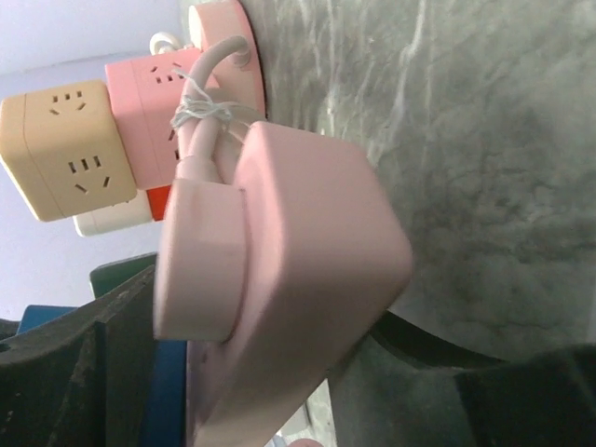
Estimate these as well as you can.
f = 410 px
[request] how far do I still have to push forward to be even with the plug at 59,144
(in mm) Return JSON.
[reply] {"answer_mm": 79}
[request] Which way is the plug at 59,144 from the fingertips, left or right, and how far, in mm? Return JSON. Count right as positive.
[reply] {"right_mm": -95}
